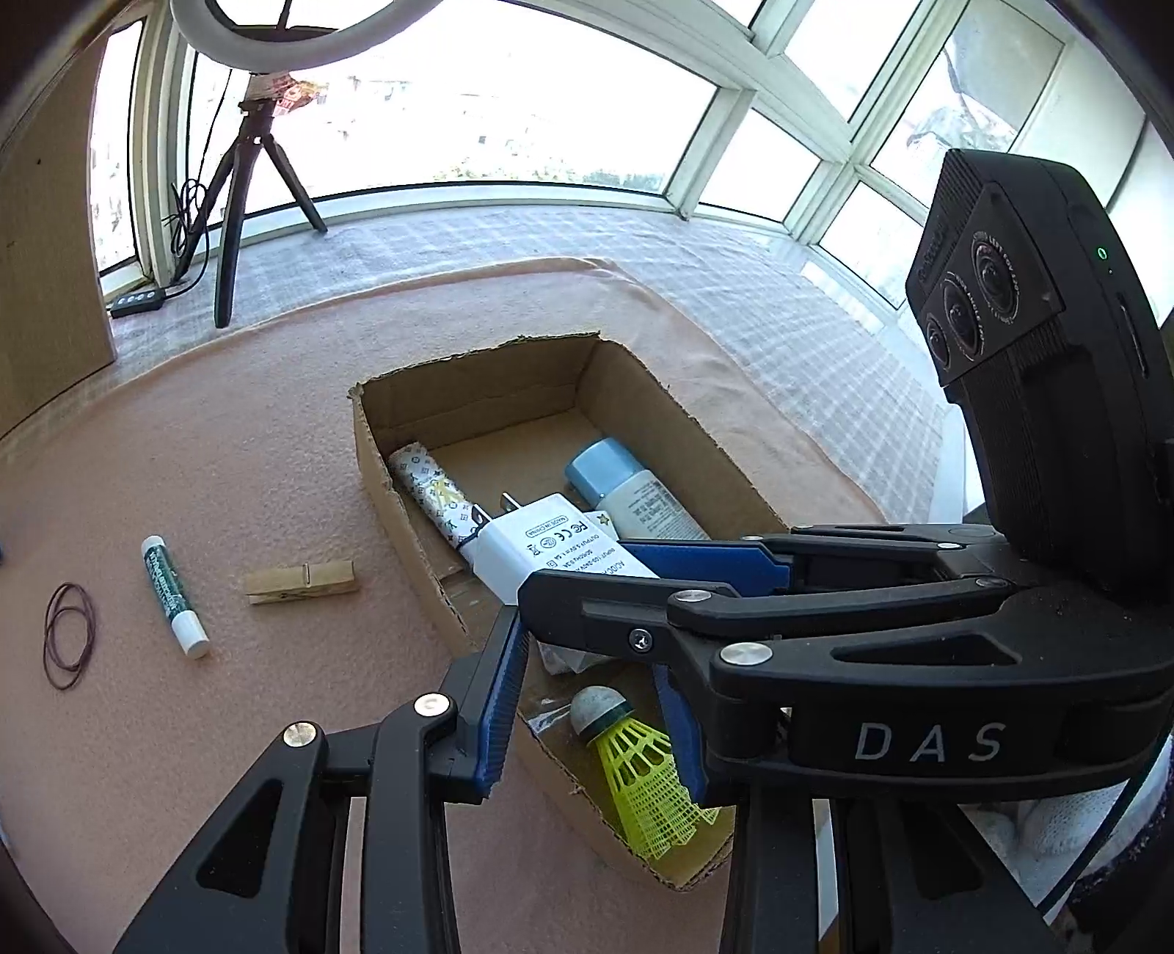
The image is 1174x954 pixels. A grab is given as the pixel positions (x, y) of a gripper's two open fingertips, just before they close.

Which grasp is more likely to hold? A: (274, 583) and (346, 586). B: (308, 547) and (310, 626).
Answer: B

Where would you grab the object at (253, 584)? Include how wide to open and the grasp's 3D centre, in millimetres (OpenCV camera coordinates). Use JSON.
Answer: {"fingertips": [[300, 554], [305, 619]], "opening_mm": 35, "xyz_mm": [-141, 42, 187]}

